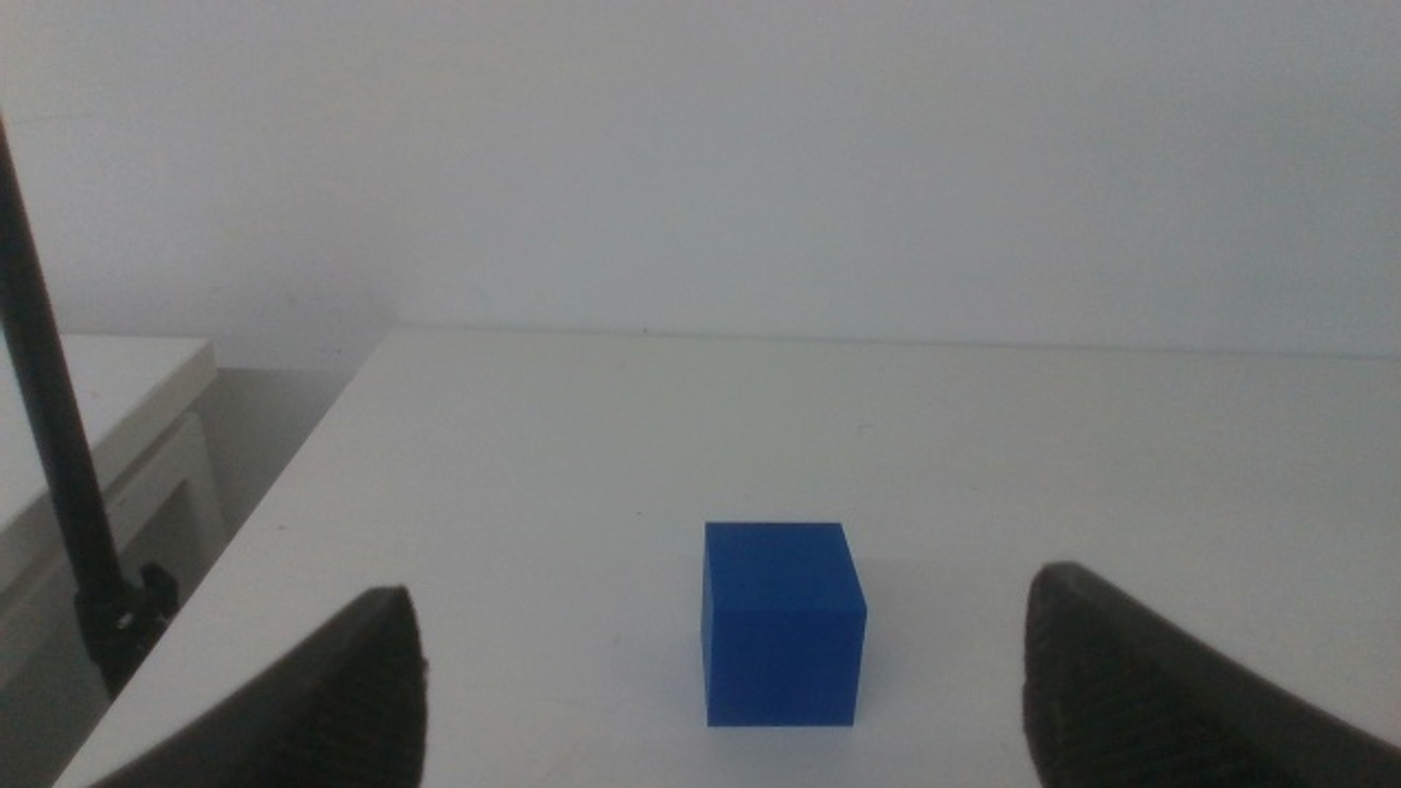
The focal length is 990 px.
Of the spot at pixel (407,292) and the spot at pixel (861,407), the spot at pixel (407,292) is higher.
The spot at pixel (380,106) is 146 mm above the table.
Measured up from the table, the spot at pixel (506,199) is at 91 mm.
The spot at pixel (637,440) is 0 mm above the table.
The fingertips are 181 mm off the table.
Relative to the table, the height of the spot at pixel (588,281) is 39 mm.
